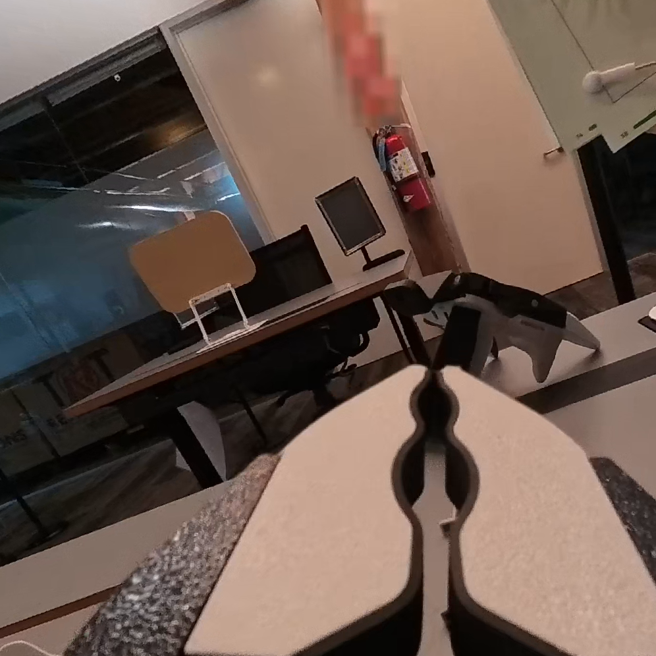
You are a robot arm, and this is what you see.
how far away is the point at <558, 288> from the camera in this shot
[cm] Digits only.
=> 370.5
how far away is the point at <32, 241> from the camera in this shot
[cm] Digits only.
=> 437.7
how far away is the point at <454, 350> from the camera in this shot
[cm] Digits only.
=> 38.0
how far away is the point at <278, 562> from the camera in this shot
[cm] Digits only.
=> 7.4
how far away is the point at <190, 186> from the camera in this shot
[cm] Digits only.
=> 410.9
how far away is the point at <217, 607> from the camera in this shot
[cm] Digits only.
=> 6.9
